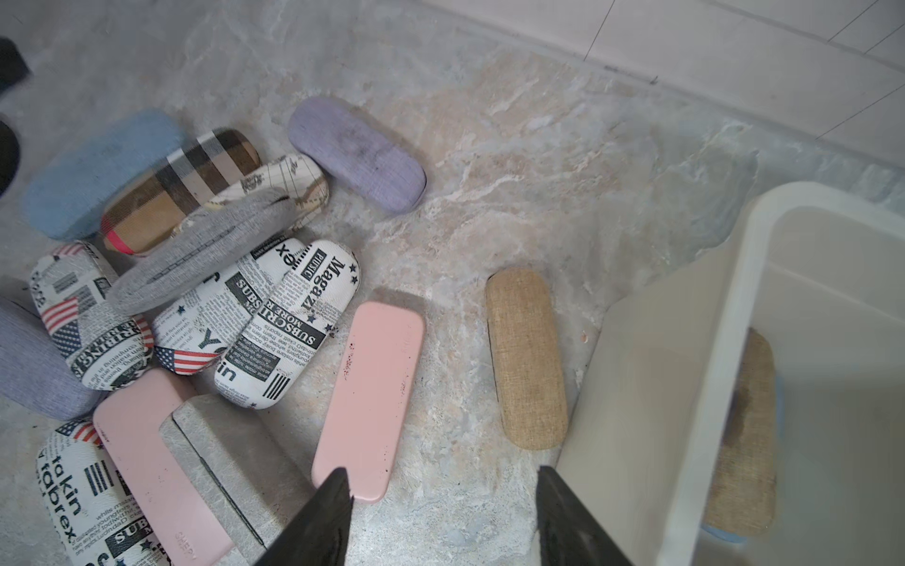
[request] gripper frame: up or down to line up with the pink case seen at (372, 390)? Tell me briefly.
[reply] Go down.
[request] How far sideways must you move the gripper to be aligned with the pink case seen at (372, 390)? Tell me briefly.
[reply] Approximately 6.4 cm to the left.
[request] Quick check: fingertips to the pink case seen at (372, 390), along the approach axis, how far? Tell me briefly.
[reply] 16.9 cm ahead.
